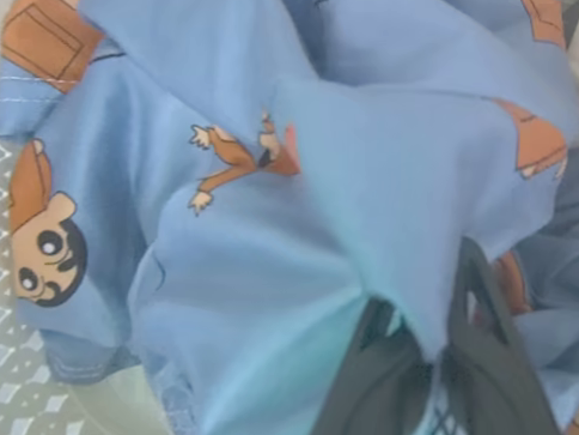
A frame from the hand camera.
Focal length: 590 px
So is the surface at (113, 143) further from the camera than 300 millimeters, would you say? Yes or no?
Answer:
No
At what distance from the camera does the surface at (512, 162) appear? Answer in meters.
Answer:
0.122 meters
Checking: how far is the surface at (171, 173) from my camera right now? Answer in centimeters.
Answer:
16.5 centimeters
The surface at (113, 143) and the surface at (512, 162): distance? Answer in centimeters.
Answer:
11.0 centimeters
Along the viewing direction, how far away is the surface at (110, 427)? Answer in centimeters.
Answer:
22.8 centimeters
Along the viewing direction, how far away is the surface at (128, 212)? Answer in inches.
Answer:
7.4 inches
